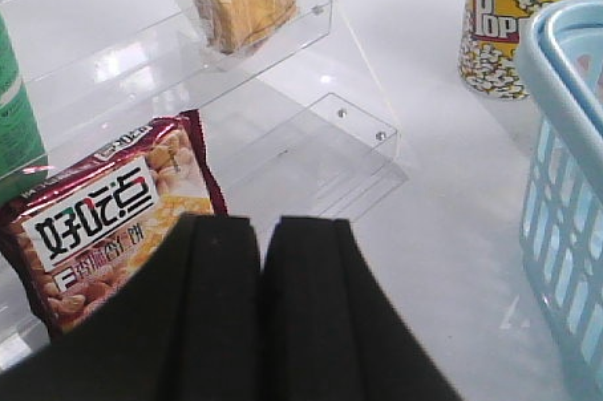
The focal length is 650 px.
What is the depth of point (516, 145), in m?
0.578
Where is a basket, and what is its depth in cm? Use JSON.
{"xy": [602, 61], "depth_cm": 41.9}
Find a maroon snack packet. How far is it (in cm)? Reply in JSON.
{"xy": [80, 231], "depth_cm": 37.7}
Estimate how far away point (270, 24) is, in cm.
51.0
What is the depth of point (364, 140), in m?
0.588
